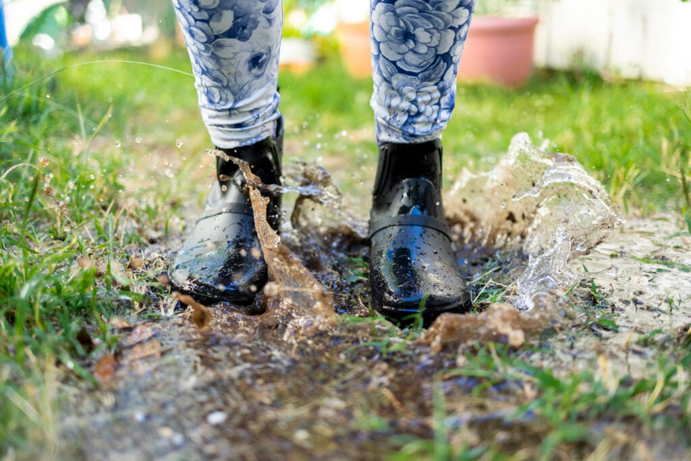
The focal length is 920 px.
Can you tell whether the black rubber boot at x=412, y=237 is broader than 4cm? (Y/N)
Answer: Y
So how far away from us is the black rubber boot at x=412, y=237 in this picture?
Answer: 108.7cm
